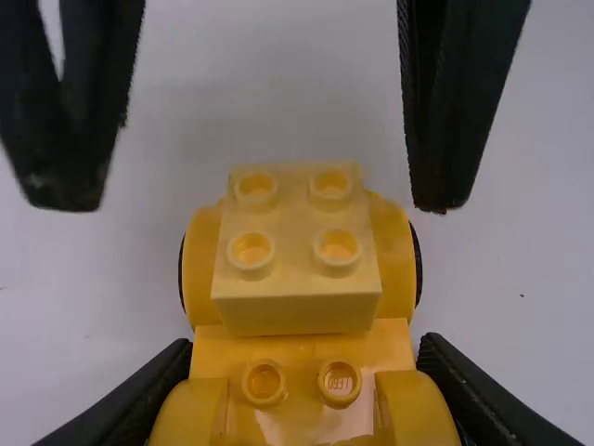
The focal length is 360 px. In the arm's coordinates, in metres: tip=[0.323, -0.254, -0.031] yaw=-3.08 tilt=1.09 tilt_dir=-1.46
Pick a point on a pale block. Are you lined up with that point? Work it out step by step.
Pale block: at (297, 311)
Where the gripper would land if lowered vertically: (306, 358)
Offset right in the picture ≈ 0.000 m
Offset up in the picture ≈ 0.000 m
Picture right, in the arm's axes = (cos(yaw), sin(yaw)) = (cos(-3.08), sin(-3.08)) = (-0.998, -0.062)
Picture up, in the arm's axes = (-sin(yaw), cos(yaw)) = (0.062, -0.998)
Move = offset right × picture right + offset up × picture up = 0.000 × (-0.998, -0.062) + 0.000 × (0.062, -0.998) = (0.000, 0.000) m
New position = tip + move = (0.323, -0.254) + (0.000, 0.000) = (0.323, -0.254) m
Distance to move = √(0.000² + 0.000²) = 0.000 m
Lined up (within 0.02 m)? 0.000 < 0.02, so yes
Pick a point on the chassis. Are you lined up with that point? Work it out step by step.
Chassis: at (297, 349)
Where the gripper would land if lowered vertically: (306, 358)
Offset right in the picture ≈ 0.000 m
Offset up in the picture ≈ -0.004 m
Picture right, in the arm's axes = (cos(yaw), sin(yaw)) = (cos(-3.08), sin(-3.08)) = (-0.998, -0.062)
Picture up, in the arm's axes = (-sin(yaw), cos(yaw)) = (0.062, -0.998)
Move = offset right × picture right + offset up × picture up = 0.000 × (-0.998, -0.062) + (-0.004) × (0.062, -0.998) = (0.000, 0.004) m
New position = tip + move = (0.323, -0.254) + (0.000, 0.004) = (0.323, -0.250) m
Distance to move = √(0.000² + 0.004²) = 0.004 m
Lined up (within 0.02 m)? 0.004 < 0.02, so yes
